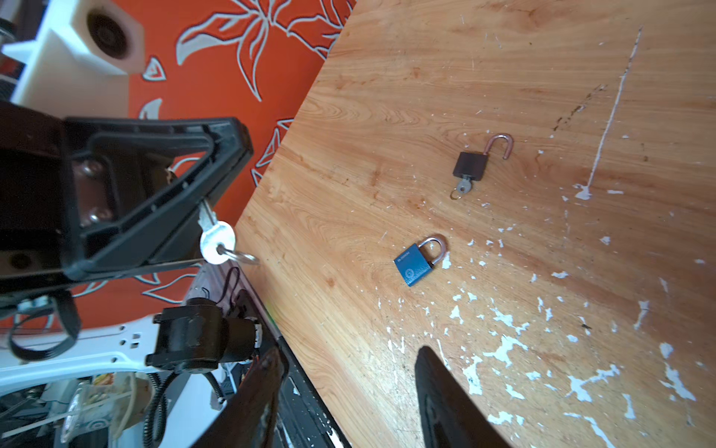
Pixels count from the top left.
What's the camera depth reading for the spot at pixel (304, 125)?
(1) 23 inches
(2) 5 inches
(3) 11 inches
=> 1
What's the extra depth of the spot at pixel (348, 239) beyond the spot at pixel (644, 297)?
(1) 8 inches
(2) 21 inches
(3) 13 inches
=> 1
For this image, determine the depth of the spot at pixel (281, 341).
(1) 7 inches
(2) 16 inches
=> 2
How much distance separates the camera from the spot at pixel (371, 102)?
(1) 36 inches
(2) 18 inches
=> 2
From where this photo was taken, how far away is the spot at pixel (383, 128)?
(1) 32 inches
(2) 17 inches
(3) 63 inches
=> 2
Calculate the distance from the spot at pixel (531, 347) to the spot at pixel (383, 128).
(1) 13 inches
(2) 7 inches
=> 1
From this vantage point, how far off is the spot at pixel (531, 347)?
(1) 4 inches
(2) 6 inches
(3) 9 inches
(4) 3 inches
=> 3
